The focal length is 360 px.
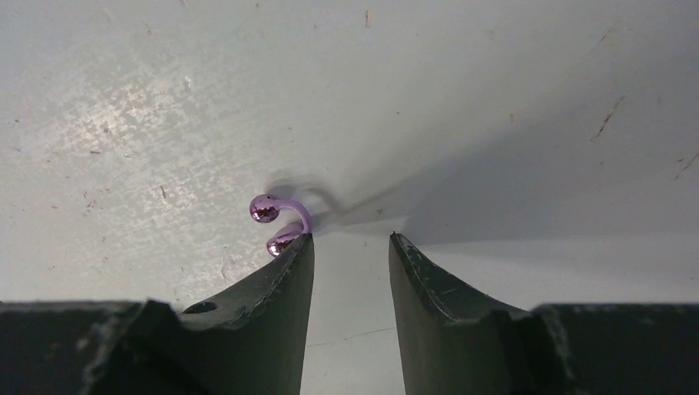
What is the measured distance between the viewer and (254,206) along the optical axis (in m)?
0.160

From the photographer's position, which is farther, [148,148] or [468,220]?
[148,148]

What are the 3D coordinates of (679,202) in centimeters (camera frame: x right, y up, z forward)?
(10.8, -0.1, 11.6)

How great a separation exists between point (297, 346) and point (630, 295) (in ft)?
0.432

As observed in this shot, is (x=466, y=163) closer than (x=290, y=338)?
No

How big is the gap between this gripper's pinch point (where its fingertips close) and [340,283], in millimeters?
37

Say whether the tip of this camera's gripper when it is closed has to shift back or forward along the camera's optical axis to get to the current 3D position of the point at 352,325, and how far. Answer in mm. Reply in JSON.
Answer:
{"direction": "forward", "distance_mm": 42}

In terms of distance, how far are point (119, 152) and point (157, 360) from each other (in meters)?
0.163

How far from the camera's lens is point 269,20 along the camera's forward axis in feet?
0.382

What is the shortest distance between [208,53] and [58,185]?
133 mm

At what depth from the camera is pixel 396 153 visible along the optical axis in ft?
0.431

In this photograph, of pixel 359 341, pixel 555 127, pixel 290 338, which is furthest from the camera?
pixel 359 341

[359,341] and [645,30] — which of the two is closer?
[645,30]

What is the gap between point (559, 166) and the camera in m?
0.119

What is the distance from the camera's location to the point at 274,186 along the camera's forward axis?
154mm

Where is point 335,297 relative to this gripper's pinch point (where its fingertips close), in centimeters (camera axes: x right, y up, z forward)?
(-0.8, -3.4, 3.4)

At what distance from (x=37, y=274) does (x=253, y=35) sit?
10.04 inches

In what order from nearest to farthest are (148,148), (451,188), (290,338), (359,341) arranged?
(290,338) → (451,188) → (148,148) → (359,341)

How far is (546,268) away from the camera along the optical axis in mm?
142

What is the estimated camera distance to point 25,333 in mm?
32

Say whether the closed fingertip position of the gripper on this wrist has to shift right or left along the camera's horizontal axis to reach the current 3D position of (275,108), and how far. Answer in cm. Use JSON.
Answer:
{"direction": "left", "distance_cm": 2.8}

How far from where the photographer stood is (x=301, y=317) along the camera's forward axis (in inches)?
4.23

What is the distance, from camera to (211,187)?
16.3cm

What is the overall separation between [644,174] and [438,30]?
81mm

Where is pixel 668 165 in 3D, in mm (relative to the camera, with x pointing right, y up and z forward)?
(100, 10, 111)

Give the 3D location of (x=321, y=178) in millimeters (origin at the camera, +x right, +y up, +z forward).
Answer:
(-13, 9, 145)

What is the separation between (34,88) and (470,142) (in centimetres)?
18.9
